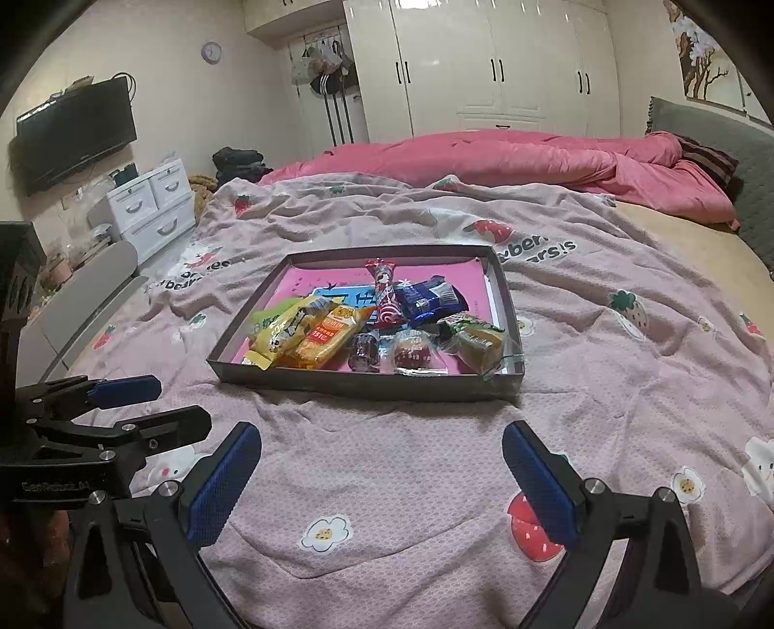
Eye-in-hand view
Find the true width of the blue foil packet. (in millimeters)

61

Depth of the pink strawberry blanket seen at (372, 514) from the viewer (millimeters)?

176

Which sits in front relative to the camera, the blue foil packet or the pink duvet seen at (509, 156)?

blue foil packet

